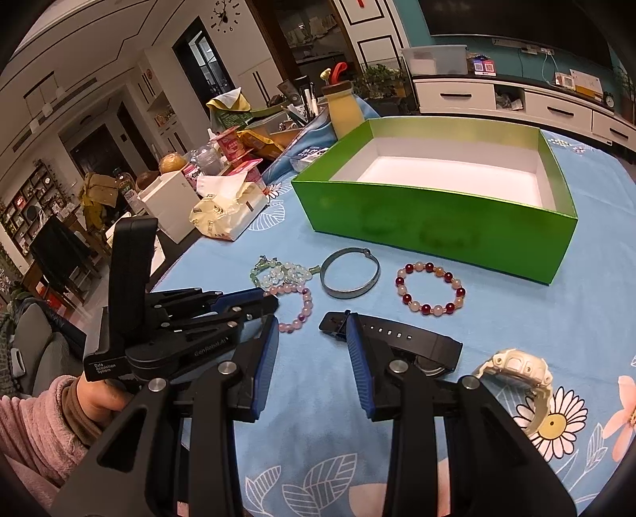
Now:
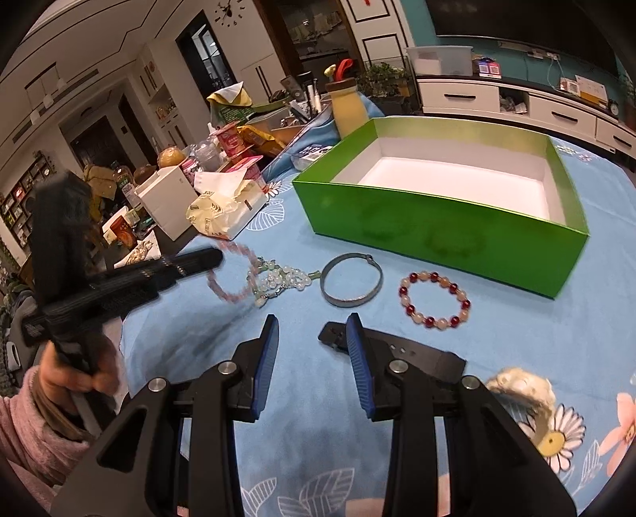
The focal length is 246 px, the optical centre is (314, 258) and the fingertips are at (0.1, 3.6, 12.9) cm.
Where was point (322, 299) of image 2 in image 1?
[322, 291]
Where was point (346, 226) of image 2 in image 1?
[345, 223]
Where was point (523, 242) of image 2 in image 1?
[515, 229]
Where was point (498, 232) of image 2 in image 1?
[492, 222]
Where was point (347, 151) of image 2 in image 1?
[344, 151]
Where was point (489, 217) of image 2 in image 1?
[483, 208]
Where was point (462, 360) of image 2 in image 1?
[459, 343]
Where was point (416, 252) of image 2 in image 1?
[412, 245]
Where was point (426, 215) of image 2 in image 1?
[422, 209]
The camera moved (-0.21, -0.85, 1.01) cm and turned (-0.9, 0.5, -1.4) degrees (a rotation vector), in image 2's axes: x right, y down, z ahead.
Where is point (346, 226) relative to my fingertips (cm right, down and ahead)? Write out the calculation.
Same point in image 1: (345, 223)
Lens distortion: small
Without the rotation = (345, 223) rotated by (0.9, -0.5, 1.4) degrees = (344, 220)
Disparity in y = 220 - 226 = -6 px, too small to triangulate
Estimated depth: about 24.6 cm
Right of the camera = (x - centre x) * depth / focal length = (346 - 314) * 24.6 / 246 = 3.2 cm
Down from the camera = (y - centre y) * depth / focal length = (226 - 258) * 24.6 / 246 = -3.2 cm
From the fingertips = (right, down, depth) - fingertips = (3.2, -3.2, 24.6) - (0.1, 3.6, 12.9) = (3.1, -6.8, 11.7) cm
Would closing now pinch that exact spot? no
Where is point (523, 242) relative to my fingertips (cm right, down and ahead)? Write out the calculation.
Same point in image 1: (515, 229)
Lens distortion: too large to triangulate
Estimated depth: about 12.7 cm
Right of the camera: about 14.9 cm
Down from the camera: about -1.1 cm
From the fingertips = (right, down, depth) - fingertips = (14.9, -1.1, 12.7) - (0.1, 3.6, 12.9) = (14.8, -4.7, -0.2) cm
Would closing now pinch that exact spot? no
